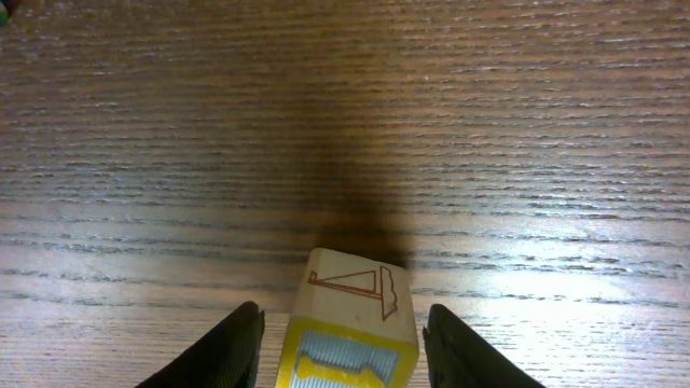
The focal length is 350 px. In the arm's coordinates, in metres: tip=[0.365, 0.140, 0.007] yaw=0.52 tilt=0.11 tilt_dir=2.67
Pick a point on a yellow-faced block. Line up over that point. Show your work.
Yellow-faced block: at (350, 346)
Where the gripper would land: (341, 321)
Error right in the image ≈ 0.003 m
Error up in the image ≈ 0.005 m (measured in the arm's xy plane; from this camera angle, the point appears below the landing spot)
Image right, in the arm's axes = (cos(yaw), sin(yaw)) = (cos(0.52), sin(0.52)) = (0.868, 0.497)
Image up, in the arm's axes = (-sin(yaw), cos(yaw)) = (-0.497, 0.868)
Move = error right × image right + error up × image up = 0.003 × (0.868, 0.497) + 0.005 × (-0.497, 0.868) = (0.000, 0.006) m
Target = tip + move = (0.365, 0.140) + (0.000, 0.006) = (0.365, 0.146) m
Length of the move = √(0.000² + 0.006²) = 0.006 m
Lined up before moving (within 0.02 m)? 0.006 < 0.02, so yes
